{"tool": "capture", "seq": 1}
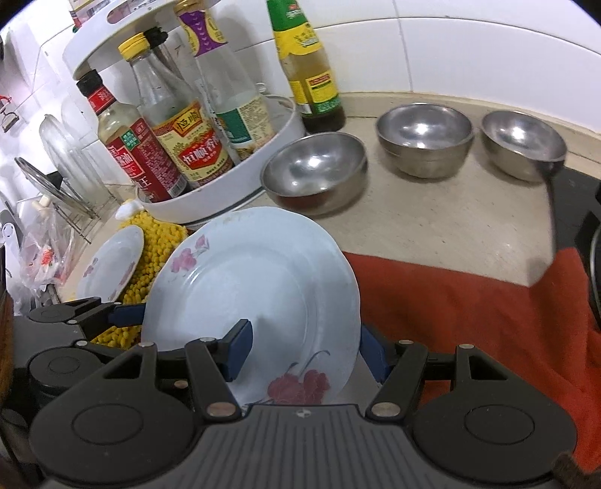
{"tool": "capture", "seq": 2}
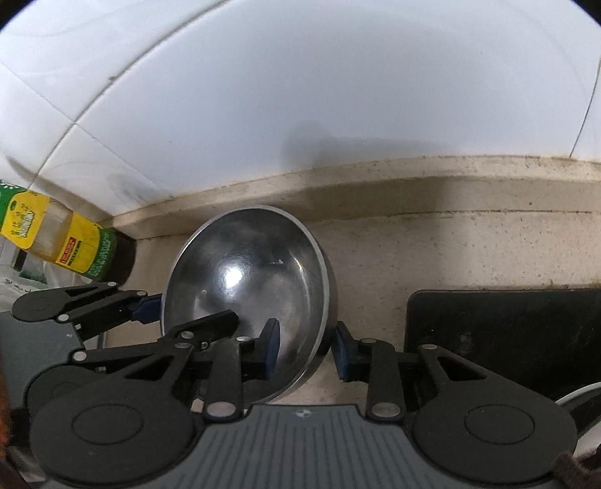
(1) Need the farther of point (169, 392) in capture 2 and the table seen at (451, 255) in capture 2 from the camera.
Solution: the table seen at (451, 255) in capture 2
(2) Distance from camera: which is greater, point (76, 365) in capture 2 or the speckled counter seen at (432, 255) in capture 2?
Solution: the speckled counter seen at (432, 255) in capture 2
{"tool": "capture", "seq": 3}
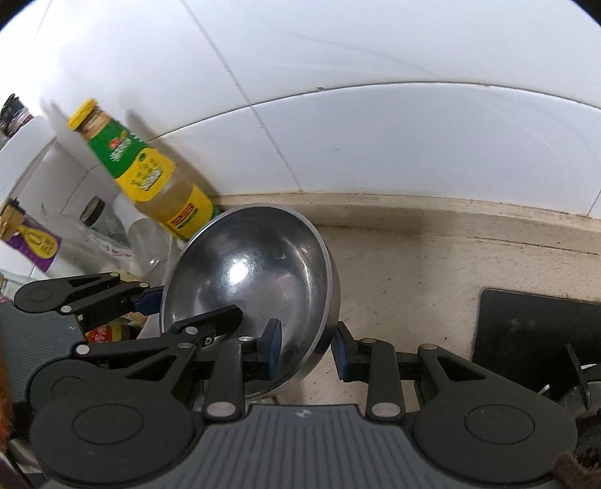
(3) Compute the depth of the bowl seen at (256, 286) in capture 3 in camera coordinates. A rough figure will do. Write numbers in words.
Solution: seventeen centimetres
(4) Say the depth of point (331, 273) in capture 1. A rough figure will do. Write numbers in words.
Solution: fifteen centimetres
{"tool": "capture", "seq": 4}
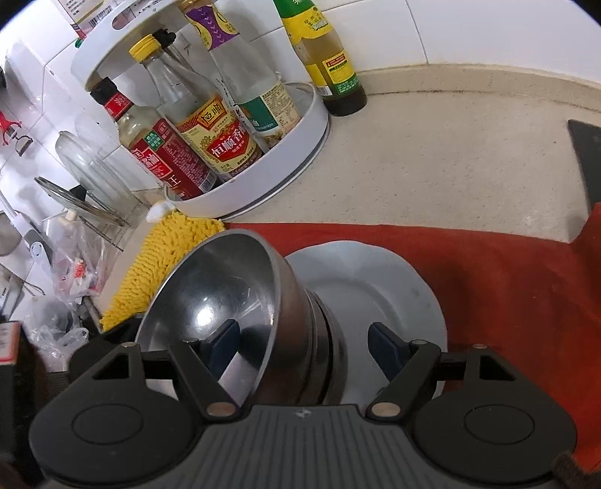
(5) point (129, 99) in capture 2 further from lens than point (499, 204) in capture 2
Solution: nope
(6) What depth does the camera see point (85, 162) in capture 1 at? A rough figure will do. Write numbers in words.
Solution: forty-four centimetres
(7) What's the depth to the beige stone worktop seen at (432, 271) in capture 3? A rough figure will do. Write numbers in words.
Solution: twenty-six centimetres
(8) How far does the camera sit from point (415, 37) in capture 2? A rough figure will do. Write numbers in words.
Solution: nine centimetres
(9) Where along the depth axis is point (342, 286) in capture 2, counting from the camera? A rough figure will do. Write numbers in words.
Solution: twenty centimetres
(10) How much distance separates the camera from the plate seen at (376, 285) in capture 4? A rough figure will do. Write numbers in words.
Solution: twenty centimetres
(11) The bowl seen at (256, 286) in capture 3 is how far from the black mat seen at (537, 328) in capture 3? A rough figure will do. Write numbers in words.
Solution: twenty-six centimetres
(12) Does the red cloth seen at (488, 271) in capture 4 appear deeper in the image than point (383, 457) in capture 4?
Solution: yep
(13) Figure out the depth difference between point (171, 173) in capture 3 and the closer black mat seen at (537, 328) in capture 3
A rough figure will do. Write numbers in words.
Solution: nine centimetres
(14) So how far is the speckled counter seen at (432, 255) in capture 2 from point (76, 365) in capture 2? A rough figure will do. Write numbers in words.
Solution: twenty-two centimetres
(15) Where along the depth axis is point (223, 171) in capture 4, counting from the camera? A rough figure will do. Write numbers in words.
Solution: thirty-two centimetres
